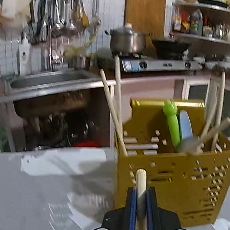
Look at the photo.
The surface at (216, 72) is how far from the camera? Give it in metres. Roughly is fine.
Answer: 1.7 metres
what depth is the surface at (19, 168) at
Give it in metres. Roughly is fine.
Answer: 0.4 metres
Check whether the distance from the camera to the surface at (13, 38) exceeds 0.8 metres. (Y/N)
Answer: Y
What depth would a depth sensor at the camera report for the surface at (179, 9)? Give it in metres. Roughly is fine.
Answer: 1.8 metres
